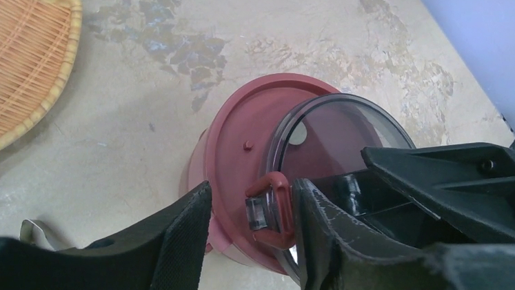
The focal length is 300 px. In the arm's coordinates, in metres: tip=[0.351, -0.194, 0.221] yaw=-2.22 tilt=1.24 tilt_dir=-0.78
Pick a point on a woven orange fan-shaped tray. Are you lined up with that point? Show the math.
Woven orange fan-shaped tray: pixel (27, 13)
Going straight down, the gripper lands at: (232, 198)
Offset right in the image: about -0.196 m
Offset up in the image: about 0.194 m
Image right, in the arm's axes = (cos(yaw), sin(yaw)) = (cos(-2.22), sin(-2.22)) = (-0.605, -0.797)
Image up, in the arm's axes = (-sin(yaw), cos(yaw)) = (0.797, -0.605)
Move = offset right * image right + offset up * image up = -0.196 * (-0.605, -0.797) + 0.194 * (0.797, -0.605) = (0.273, 0.039) m
New position = tip + move = (0.351, -0.194) + (0.273, 0.039) = (0.624, -0.155) m
Length of the move = sqrt(0.273^2 + 0.039^2) = 0.276 m
Lined up (within 0.02 m)? 0.276 >= 0.02, so no
